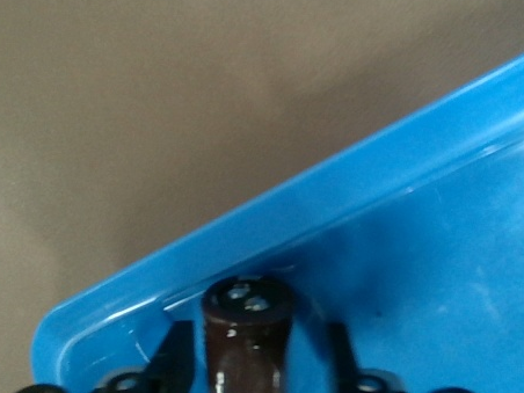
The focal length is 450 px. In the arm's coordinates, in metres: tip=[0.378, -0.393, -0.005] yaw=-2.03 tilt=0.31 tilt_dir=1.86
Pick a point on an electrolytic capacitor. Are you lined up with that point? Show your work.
Electrolytic capacitor: pixel (247, 373)
Going straight down, the gripper lands at: (259, 361)
Error right in the image ≈ 0.005 m, after correcting for the viewing angle (in raw pixels, the point is left of the landing spot)
Error up in the image ≈ 0.018 m, after correcting for the viewing angle (in raw pixels, the point is below the landing spot)
Image right, in the arm's axes = (cos(yaw), sin(yaw)) = (cos(-2.03), sin(-2.03)) = (-0.443, -0.896)
Image up, in the arm's axes = (-sin(yaw), cos(yaw)) = (0.896, -0.443)
Move = error right × image right + error up × image up = 0.005 × (-0.443, -0.896) + 0.018 × (0.896, -0.443) = (0.014, -0.012) m
Target = tip + move = (0.378, -0.393) + (0.014, -0.012) = (0.392, -0.405) m
Length of the move = √(0.014² + (-0.012)²) = 0.018 m
Lined up (within 0.02 m)? 0.018 < 0.02, so yes
